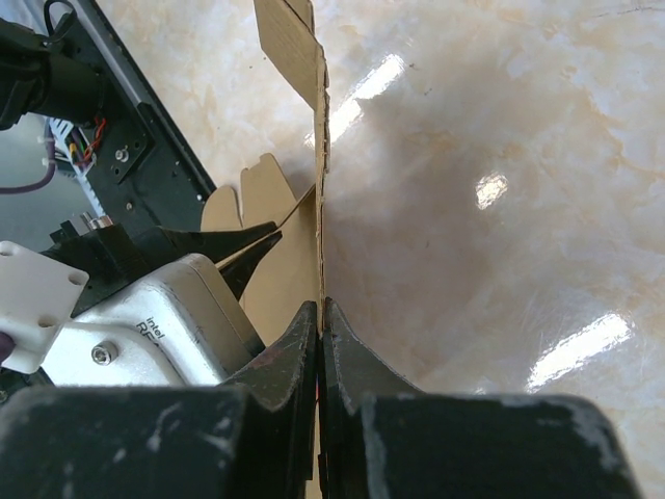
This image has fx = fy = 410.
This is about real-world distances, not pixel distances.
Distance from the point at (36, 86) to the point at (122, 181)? 4.3 in
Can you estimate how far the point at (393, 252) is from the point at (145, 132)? 11.0 in
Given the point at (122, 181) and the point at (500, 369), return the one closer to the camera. The point at (500, 369)
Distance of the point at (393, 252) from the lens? 12.3 in
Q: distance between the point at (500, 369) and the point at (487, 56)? 8.5 in
